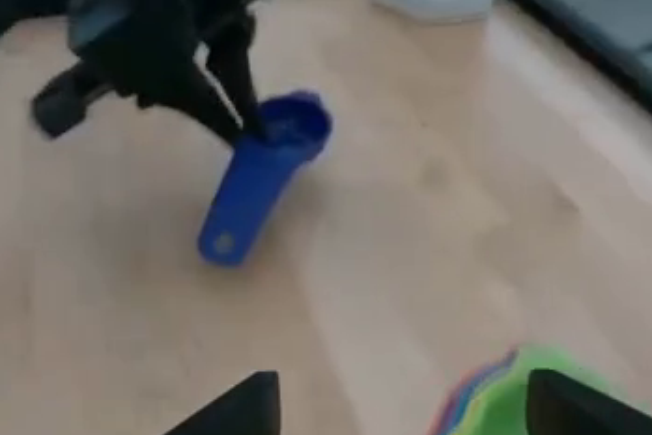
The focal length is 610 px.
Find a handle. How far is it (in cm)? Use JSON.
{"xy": [230, 223], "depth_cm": 33.0}
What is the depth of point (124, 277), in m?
0.33
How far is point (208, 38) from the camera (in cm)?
31.0
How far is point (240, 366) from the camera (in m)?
0.30
